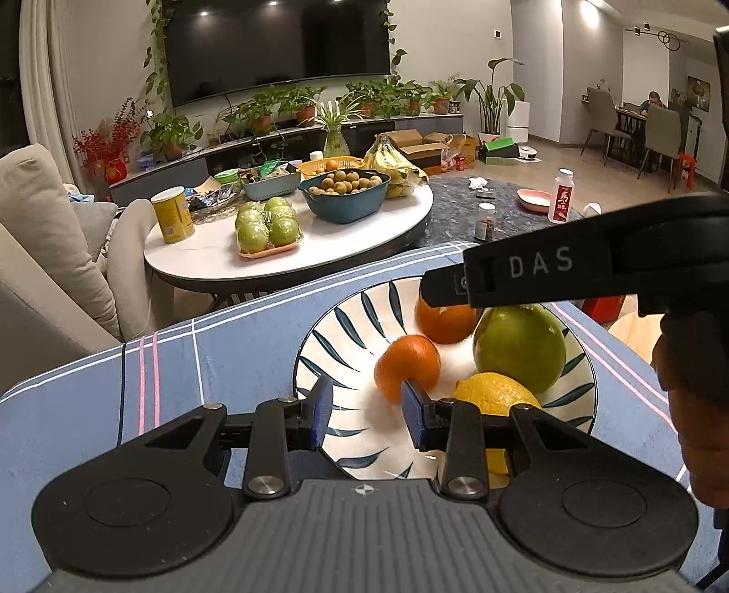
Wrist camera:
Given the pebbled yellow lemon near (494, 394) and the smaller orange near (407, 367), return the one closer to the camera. pebbled yellow lemon
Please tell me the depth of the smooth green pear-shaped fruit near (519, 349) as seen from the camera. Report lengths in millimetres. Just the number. 168
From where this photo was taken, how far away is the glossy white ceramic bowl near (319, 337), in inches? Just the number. 9
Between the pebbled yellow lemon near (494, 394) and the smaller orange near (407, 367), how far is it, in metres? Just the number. 0.05
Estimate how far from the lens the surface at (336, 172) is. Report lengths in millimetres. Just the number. 747
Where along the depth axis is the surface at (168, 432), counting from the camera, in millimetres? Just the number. 76
